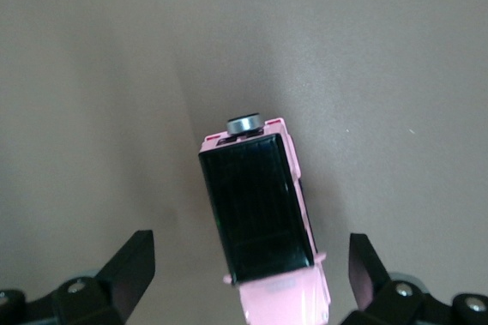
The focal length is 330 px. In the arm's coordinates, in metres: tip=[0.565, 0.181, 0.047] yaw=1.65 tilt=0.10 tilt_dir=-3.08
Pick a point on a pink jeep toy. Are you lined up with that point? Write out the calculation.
Pink jeep toy: pixel (262, 209)
Going straight down, the gripper lands at: (254, 241)
Offset right in the picture: about 0.004 m
Offset up in the picture: about 0.016 m
Picture right, in the arm's axes = (cos(yaw), sin(yaw)) = (cos(1.65), sin(1.65)) = (-0.079, 0.997)
Picture up, in the arm's axes = (-sin(yaw), cos(yaw)) = (-0.997, -0.079)
Move = offset right * picture right + offset up * picture up = 0.004 * (-0.079, 0.997) + 0.016 * (-0.997, -0.079) = (-0.016, 0.003) m
New position = tip + move = (0.565, 0.181) + (-0.016, 0.003) = (0.549, 0.184) m
Distance to move = sqrt((-0.016)^2 + 0.003^2) = 0.016 m
Lined up (within 0.02 m)? 0.016 < 0.02, so yes
